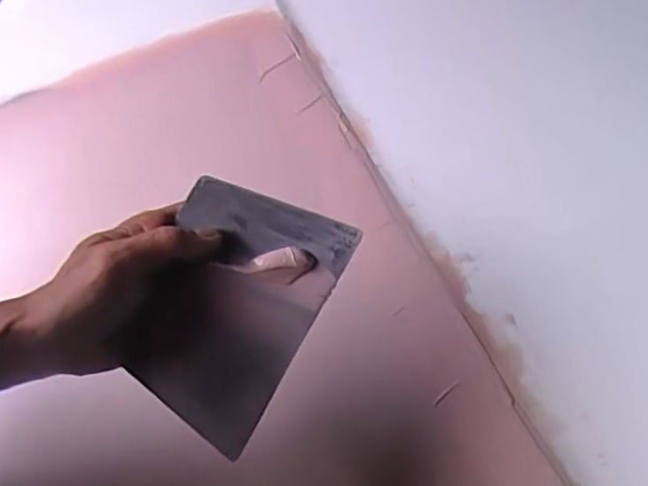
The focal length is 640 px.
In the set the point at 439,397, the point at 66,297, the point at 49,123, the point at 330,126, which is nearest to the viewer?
the point at 66,297

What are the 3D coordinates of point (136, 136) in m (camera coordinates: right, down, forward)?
(-0.182, -0.103, 0.613)

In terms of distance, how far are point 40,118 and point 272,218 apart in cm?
40.6

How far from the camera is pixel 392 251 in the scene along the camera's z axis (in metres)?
0.51

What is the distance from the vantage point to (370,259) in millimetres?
500

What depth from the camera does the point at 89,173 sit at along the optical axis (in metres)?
0.62

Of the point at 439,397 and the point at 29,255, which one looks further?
the point at 29,255

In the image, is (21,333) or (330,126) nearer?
(21,333)

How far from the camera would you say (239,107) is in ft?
1.99

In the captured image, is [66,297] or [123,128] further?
[123,128]

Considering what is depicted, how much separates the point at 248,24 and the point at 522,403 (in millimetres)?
449

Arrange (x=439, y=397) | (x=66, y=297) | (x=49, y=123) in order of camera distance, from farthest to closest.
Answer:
(x=49, y=123) → (x=439, y=397) → (x=66, y=297)

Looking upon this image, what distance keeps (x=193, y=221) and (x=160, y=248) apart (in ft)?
0.09

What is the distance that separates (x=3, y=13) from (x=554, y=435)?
4.138ft

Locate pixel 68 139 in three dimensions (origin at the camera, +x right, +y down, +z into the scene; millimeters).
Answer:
(-251, -102, 625)

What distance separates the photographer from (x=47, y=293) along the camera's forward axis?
1.100 ft

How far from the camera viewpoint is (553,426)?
1.375ft

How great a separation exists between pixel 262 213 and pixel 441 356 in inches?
6.96

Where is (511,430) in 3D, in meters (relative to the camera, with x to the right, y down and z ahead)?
(0.123, 0.123, 0.417)

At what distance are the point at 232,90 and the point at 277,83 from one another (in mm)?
44

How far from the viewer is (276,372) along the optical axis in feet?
1.17

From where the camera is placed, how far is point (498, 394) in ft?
1.41

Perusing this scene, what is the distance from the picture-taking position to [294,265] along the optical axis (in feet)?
1.15
